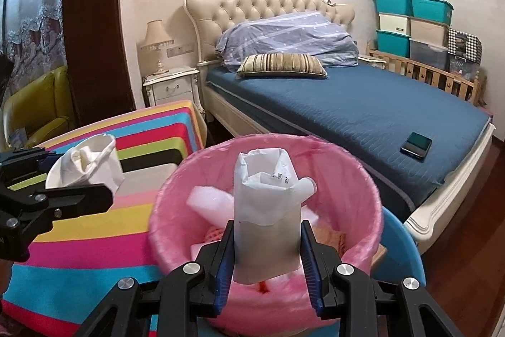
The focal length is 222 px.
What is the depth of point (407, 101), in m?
0.94
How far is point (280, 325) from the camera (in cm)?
12.2
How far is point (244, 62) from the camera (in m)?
1.27
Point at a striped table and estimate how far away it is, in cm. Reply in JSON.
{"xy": [87, 223], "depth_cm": 20.4}
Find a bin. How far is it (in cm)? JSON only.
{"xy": [338, 166], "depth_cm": 26.2}
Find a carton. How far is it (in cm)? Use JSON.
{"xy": [267, 209], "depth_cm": 8.5}
